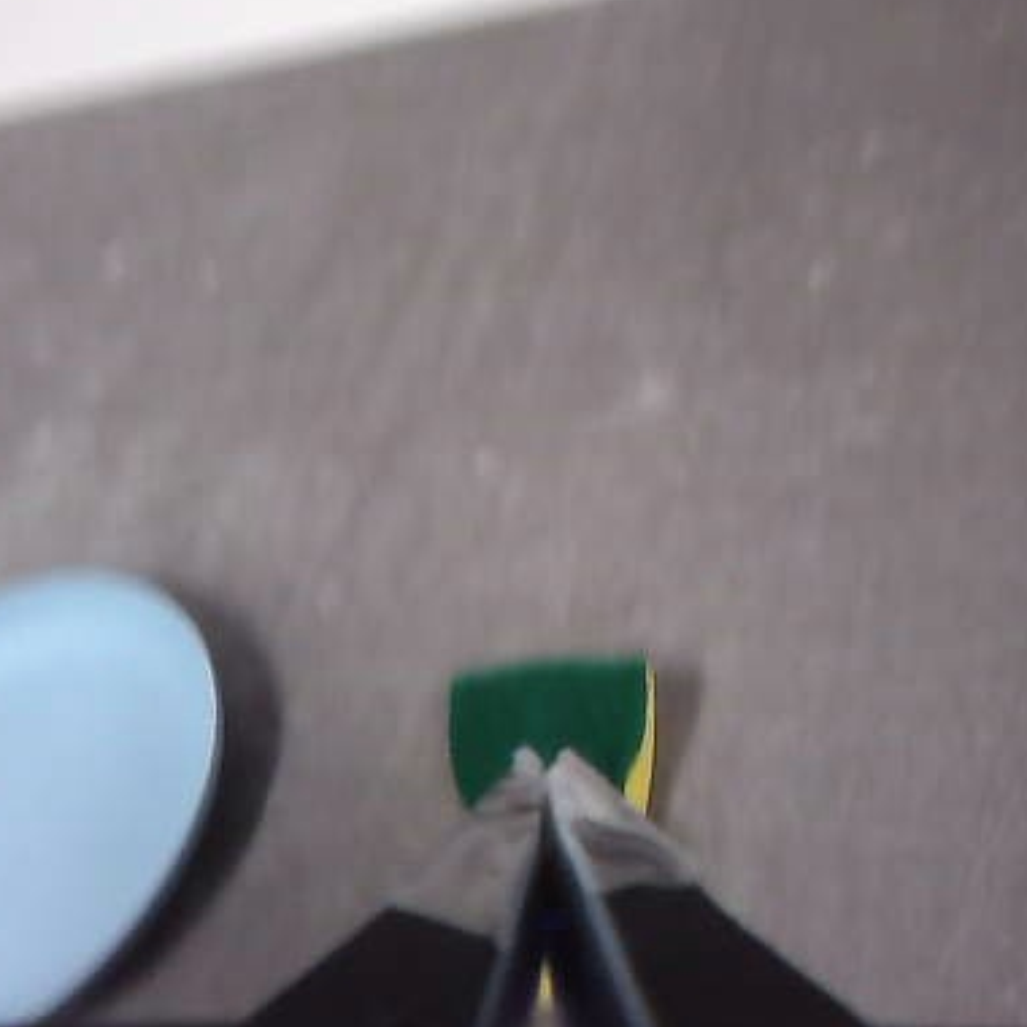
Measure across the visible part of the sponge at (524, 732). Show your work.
Actual span: about 6.6 cm
Edge pixels: (449, 732), (655, 732)
Apparent span = 655 - 449 = 206 px
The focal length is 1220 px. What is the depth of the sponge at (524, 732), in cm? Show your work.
Depth = focal length * actual span / apparent span = 1220 * 6.6 / 206 = 39.1 cm
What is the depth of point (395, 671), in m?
0.459
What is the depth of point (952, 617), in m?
0.397
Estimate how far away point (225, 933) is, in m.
0.416
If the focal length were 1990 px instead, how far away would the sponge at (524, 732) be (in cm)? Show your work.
Depth = focal length * actual span / apparent span = 1990 * 6.6 / 206 = 63.8 cm
